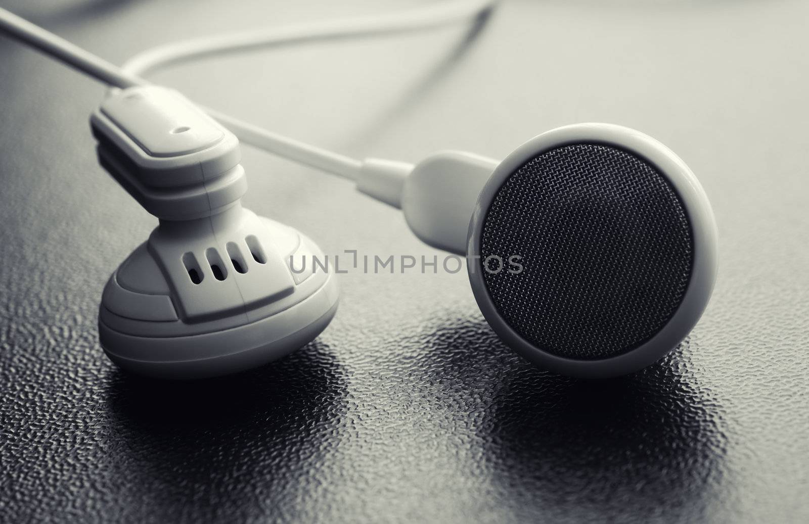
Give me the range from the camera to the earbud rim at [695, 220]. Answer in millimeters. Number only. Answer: 84
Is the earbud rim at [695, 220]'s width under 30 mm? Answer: Yep.
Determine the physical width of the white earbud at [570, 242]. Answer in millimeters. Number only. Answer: 16
